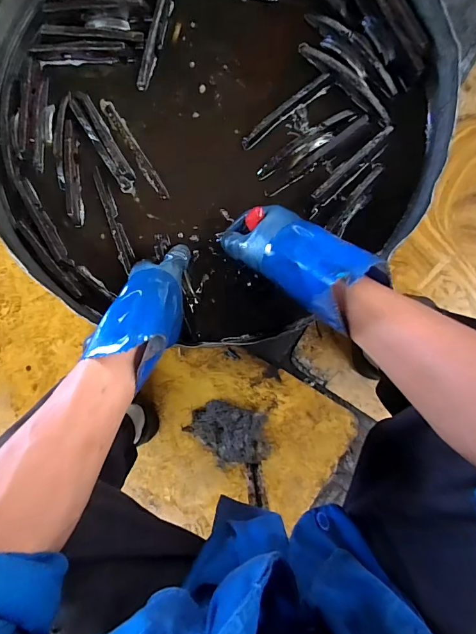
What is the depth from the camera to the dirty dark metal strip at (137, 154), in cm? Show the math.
Opposite edges: (101, 99), (168, 198)
Real size across the line of sight ≈ 16.2 cm
Size in the image = √((168 - 101)² + (198 - 99)²) = 120 px
Focal length ≈ 360 px
Depth = focal length × real size / size in the image = 360 × 16.2 / 120 = 48.6 cm
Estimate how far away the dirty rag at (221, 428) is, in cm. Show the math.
Opposite edges: (183, 430), (264, 430)
Real size across the line of sight ≈ 18.1 cm
Size in the image = 264 - 183 = 81 px
Depth = focal length × real size / size in the image = 360 × 18.1 / 81 = 80.4 cm
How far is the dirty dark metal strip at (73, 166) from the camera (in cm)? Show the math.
Opposite edges: (67, 120), (76, 226)
Real size across the line of sight ≈ 14.4 cm
Size in the image = √((76 - 67)² + (226 - 120)²) = 106 px
Depth = focal length × real size / size in the image = 360 × 14.4 / 106 = 48.9 cm
